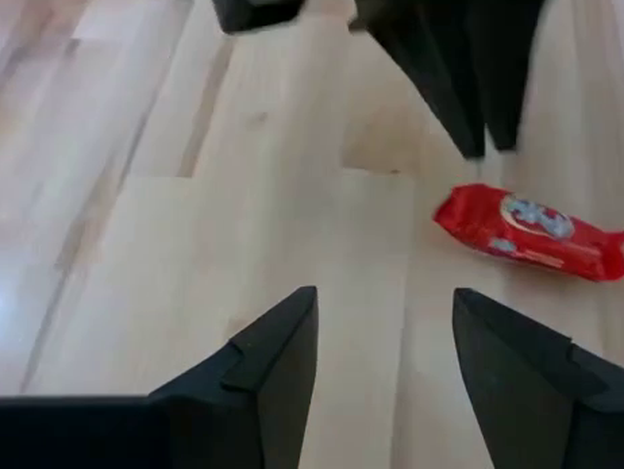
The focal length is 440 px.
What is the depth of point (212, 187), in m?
0.255
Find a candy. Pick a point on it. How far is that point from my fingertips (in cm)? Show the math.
Where the fingertips would meet: pixel (387, 306), depth ≈ 11.0 cm
Candy: pixel (531, 231), depth ≈ 20.2 cm
Forward = object depth - fingertip depth = 20.2 - 11.0 = 9.2 cm
Right of the fingertips ≈ 7.5 cm
Down from the fingertips ≈ -1.8 cm
Straight-line distance = √(forward² + right² + down²) = √(9.2² + 7.5² + (-1.8)²) = 12.0 cm
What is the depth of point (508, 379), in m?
0.078
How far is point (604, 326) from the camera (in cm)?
20.1
